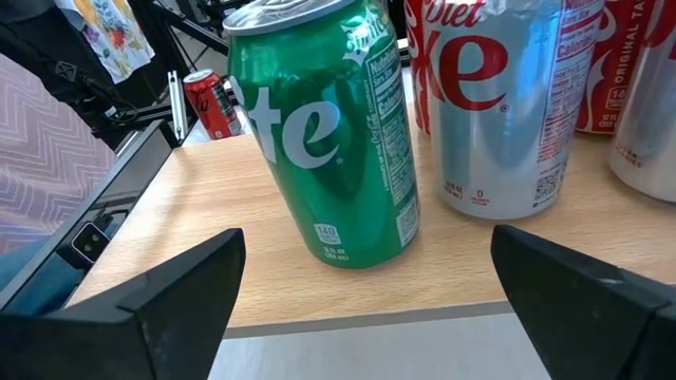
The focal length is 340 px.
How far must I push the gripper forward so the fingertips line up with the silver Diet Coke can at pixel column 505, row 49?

About 1.5 in.

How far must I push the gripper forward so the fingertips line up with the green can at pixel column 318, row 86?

About 0.8 in.

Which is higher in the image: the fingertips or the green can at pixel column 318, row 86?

The green can at pixel column 318, row 86.

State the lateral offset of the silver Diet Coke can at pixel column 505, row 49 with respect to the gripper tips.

Right by 2.0 in.

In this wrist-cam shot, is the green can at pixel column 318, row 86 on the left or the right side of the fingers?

Left.

